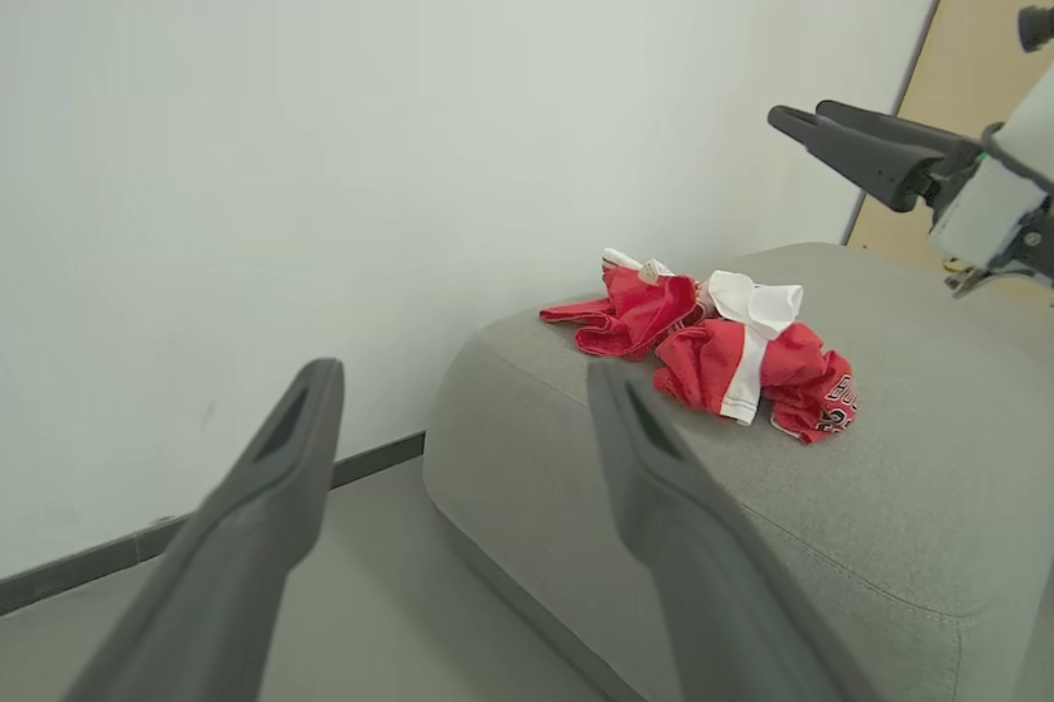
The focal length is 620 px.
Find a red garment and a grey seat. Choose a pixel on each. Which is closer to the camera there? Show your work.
Red garment: pixel (625, 322), depth ≈ 67.0 cm
Grey seat: pixel (907, 511), depth ≈ 48.9 cm
Comparison: 48.9 < 67.0
Answer: grey seat
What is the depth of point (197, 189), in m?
0.662
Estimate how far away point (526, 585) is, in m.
0.687
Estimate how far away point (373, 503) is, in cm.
95.8
